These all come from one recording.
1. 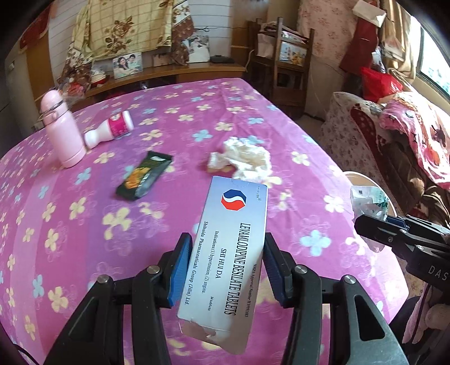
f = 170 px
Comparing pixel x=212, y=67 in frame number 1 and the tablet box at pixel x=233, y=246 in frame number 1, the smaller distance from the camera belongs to the tablet box at pixel x=233, y=246 in frame number 1.
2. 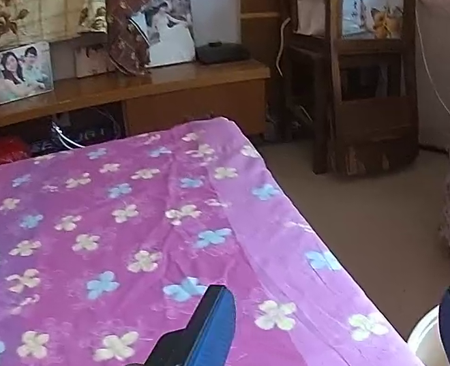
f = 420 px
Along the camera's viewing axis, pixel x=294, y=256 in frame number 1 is 18 centimetres out.
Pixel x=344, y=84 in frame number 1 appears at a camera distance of 106 centimetres.
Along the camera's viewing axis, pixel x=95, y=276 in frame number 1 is 14 centimetres out.
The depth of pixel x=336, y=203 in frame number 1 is 23 centimetres.
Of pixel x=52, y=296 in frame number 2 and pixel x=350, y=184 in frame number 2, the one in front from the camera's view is pixel x=52, y=296 in frame number 2.
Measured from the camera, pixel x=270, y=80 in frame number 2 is 179 centimetres away.
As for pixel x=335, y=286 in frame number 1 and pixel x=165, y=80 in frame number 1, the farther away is pixel x=165, y=80 in frame number 1.
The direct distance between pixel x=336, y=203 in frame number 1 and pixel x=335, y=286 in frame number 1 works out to 20 centimetres.
